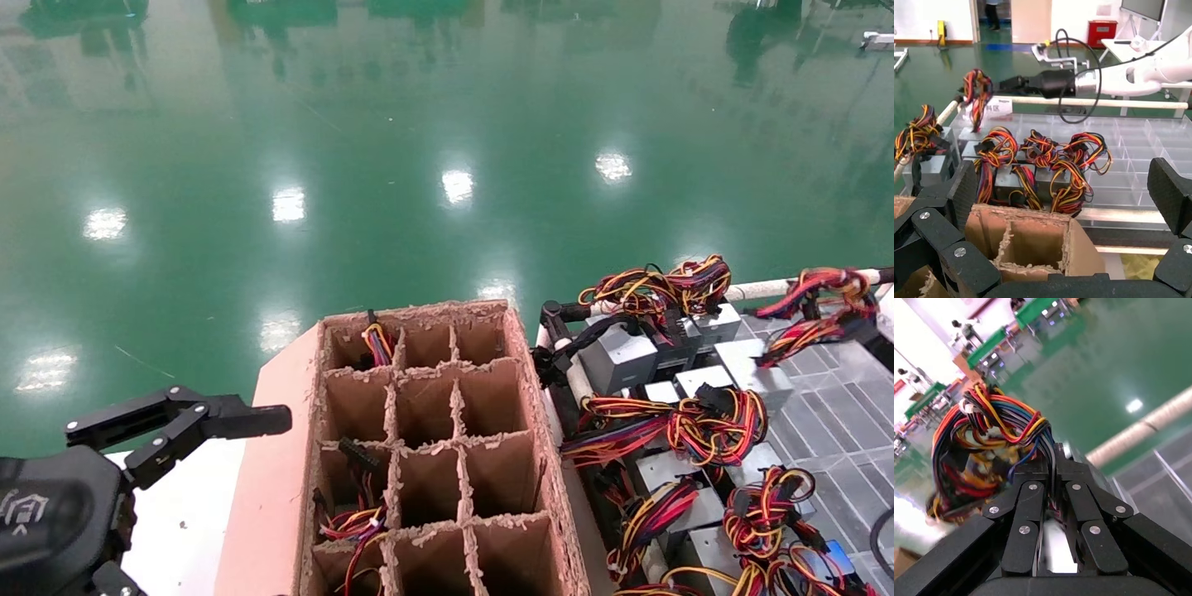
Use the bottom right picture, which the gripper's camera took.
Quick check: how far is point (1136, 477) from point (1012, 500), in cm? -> ~34.5 centimetres
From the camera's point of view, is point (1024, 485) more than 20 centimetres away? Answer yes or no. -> No
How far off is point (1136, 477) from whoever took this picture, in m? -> Maybe 0.417 metres.
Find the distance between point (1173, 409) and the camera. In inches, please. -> I'd estimate 15.9 inches.
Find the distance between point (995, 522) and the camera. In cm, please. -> Maybe 9.7 centimetres.
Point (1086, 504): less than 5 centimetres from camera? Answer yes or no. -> No
